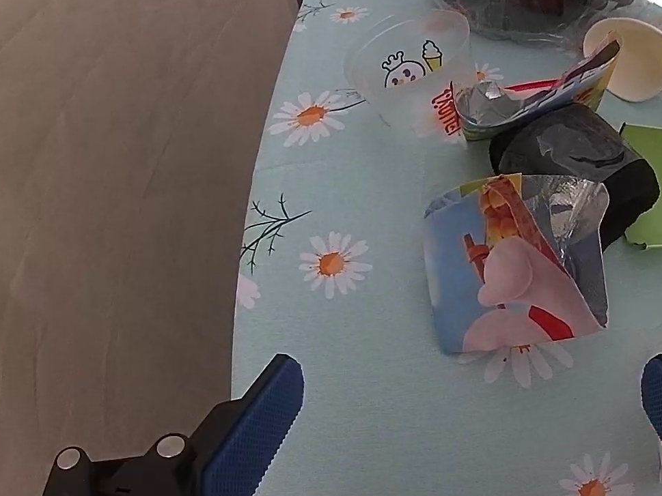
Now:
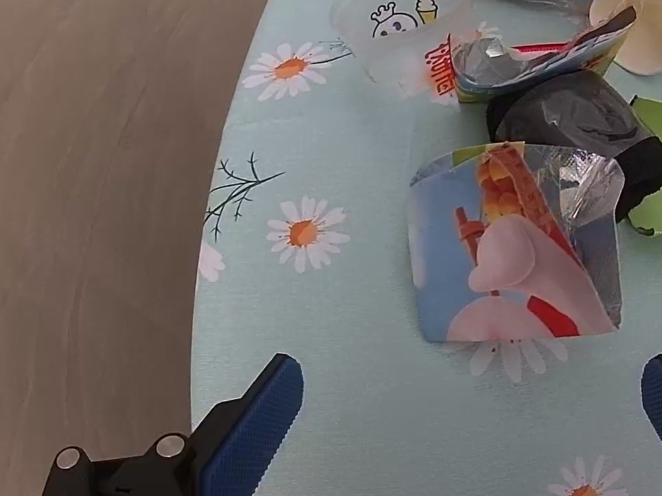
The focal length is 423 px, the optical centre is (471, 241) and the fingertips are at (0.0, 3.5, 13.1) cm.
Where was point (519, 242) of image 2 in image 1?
[519, 260]
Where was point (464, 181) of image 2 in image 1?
[469, 211]
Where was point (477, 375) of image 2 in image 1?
[491, 382]
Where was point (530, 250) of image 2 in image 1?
[528, 266]
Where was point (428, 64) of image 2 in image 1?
[435, 108]
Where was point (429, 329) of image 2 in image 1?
[446, 343]
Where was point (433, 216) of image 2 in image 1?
[445, 243]
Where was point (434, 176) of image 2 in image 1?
[444, 208]
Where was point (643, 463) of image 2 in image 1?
[647, 459]
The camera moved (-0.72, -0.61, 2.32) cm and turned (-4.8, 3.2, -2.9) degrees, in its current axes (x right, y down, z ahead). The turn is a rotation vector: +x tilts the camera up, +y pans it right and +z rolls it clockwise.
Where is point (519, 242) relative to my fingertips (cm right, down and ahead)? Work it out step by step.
Match in image 1: (519, 260)
Lens distortion: small
With the camera's turn undone = (519, 260) rotated by (4.8, -3.2, 2.9) degrees = (495, 226)
Parallax in x = 495 − 519 = -24 px
Pixels from centre = 495 − 471 = 24 px
Depth = (focal length × move right − pixels from centre × move ahead) / parallax = (423 × (-0.72) − 24 × 2.32) / (-24) = (-304.56 − 55.68) / (-24) = -360.24 / (-24) = 15.0 cm
Right of the camera = (x − centre x) × depth / focal length = (519 − 471) × 15.0 / 423 = 1.7 cm
Down from the camera = (y − centre y) × depth / focal length = (242 − 241) × 15.0 / 423 = 0.0 cm
Offset = (right, down, depth) − fingertips = (1.7, 0.0, 15.0) − (0.0, 3.5, 13.1) = (1.7, -3.5, 1.9) cm
Is that point where the fingertips would close? no
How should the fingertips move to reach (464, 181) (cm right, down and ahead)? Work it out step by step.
Match in image 1: (469, 211)
Lens distortion: small
With the camera's turn undone = (469, 211) rotated by (4.8, -3.2, 2.9) degrees = (448, 174)
Parallax in x = 448 − 464 = -16 px
Pixels from centre = 448 − 471 = -23 px
Depth = (focal length × move right − pixels from centre × move ahead) / parallax = (423 × (-0.72) − (-23) × 2.32) / (-16) = (-304.56 − (-53.36)) / (-16) = -251.2 / (-16) = 15.7 cm
Right of the camera = (x − centre x) × depth / focal length = (464 − 471) × 15.7 / 423 = -0.3 cm
Down from the camera = (y − centre y) × depth / focal length = (181 − 241) × 15.7 / 423 = -2.2 cm
Offset = (right, down, depth) − fingertips = (-0.3, -2.2, 15.7) − (0.0, 3.5, 13.1) = (-0.3, -5.7, 2.6) cm
Is that point where the fingertips would close? no
